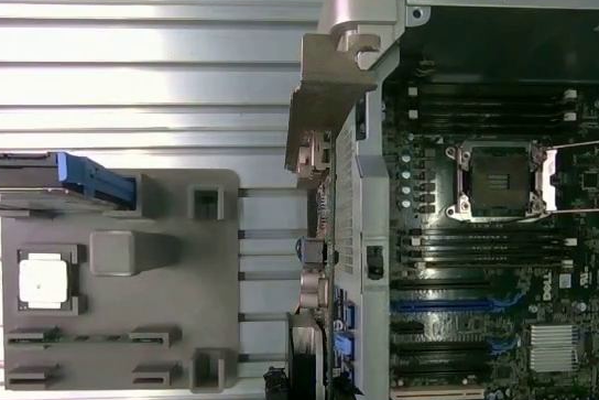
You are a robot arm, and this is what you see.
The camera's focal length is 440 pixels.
If I'm looking through this camera, how far away is the CPU socket? 40.4 centimeters
width check, the CPU socket vs 17 centimeters: is it wider No
